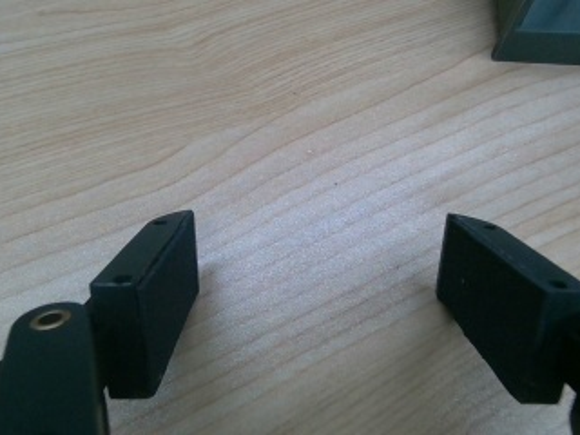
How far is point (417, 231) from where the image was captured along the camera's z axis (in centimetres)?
12.2

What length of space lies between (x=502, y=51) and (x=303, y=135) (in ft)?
0.293

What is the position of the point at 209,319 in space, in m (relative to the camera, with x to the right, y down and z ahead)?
(-0.022, 0.028, 0.108)

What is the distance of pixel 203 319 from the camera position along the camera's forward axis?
108 mm

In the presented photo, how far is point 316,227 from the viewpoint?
0.402 feet

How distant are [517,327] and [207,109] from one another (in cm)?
11.9

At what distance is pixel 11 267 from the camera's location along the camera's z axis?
0.114 metres

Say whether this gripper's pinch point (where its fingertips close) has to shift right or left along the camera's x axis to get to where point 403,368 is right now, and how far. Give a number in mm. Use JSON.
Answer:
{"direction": "right", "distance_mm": 23}

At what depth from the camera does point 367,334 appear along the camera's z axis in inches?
4.23

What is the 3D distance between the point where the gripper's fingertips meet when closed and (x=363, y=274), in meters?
0.017

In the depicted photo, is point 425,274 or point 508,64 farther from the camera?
point 508,64

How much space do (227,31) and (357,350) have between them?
136 mm

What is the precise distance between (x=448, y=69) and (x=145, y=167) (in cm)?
12.1

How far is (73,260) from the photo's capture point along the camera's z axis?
4.54 inches

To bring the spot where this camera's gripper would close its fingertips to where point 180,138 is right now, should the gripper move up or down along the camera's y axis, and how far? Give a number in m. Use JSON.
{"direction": "up", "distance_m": 0.035}

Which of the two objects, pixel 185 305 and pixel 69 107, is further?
pixel 69 107

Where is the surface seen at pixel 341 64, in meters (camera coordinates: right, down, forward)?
(0.020, -0.061, 0.157)

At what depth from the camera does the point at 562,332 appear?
0.211 ft

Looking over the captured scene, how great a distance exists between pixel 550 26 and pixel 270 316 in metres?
0.149

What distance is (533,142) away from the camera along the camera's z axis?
14.0 cm

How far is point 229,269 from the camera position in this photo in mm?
115

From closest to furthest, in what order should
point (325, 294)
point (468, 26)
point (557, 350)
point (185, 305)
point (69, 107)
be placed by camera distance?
point (557, 350) → point (185, 305) → point (325, 294) → point (69, 107) → point (468, 26)

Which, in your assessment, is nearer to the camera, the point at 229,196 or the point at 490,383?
the point at 490,383

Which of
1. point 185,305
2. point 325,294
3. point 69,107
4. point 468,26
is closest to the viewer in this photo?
point 185,305

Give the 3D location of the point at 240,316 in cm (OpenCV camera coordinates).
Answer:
(-1.4, 2.7, 10.9)

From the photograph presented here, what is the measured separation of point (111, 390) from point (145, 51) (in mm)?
135

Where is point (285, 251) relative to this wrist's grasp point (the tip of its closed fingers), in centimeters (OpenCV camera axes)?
(-0.8, 0.3, 0.5)
